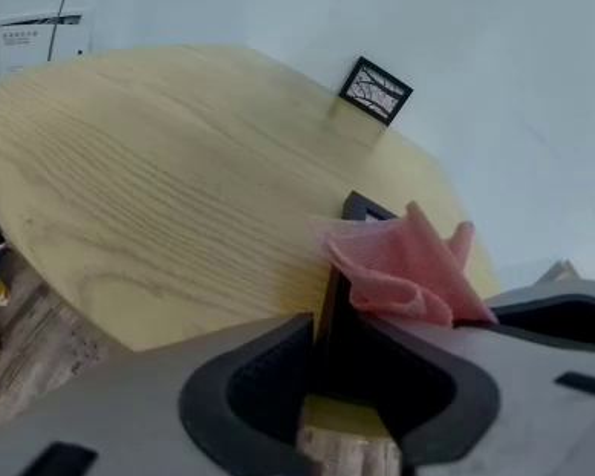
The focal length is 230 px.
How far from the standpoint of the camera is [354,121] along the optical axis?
15.17 inches

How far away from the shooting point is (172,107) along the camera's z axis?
0.596ft

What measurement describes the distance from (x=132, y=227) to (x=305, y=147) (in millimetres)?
182

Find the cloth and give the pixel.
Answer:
[403,273]

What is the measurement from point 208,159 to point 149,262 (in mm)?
91

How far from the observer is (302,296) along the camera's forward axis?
12.7 cm

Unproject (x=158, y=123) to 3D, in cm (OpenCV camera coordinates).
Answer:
(-11.7, -8.8, 16.2)

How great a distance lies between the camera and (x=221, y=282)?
0.114 metres

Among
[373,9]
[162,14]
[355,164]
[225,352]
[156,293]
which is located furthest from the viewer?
[162,14]

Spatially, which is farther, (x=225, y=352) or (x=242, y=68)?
(x=242, y=68)

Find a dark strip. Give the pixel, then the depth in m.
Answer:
(332, 309), 0.124 m

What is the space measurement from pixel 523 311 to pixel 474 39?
0.583 meters

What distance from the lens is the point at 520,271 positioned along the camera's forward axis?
0.682 m

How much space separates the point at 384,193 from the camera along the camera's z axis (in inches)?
9.70

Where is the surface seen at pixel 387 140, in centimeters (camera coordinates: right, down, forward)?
(17.9, -19.3, 40.7)

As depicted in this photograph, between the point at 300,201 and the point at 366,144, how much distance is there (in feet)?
0.715

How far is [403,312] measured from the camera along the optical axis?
0.103 meters

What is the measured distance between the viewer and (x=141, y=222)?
11.3 centimetres

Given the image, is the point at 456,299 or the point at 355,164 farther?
the point at 355,164
